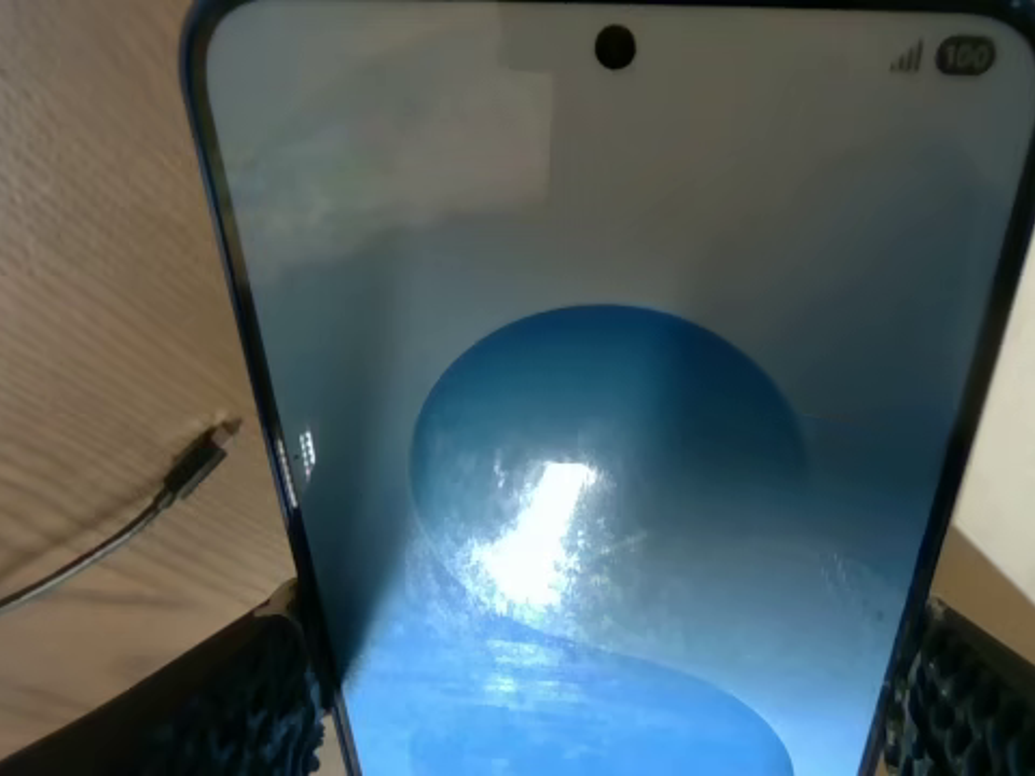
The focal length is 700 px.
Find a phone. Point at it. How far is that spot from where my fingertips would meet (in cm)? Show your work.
Where the fingertips would meet: pixel (610, 636), depth ≈ 9.5 cm
Phone: pixel (624, 233), depth ≈ 6.8 cm
Ahead = object depth − fingertip depth = 6.8 − 9.5 = -2.7 cm
Right of the fingertips ≈ 0.2 cm
Down from the fingertips ≈ -4.9 cm
Straight-line distance = √(ahead² + right² + down²) = √((-2.7)² + 0.2² + (-4.9)²) = 5.6 cm
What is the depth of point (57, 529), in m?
0.264
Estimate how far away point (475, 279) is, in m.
0.070
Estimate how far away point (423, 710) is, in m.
0.096
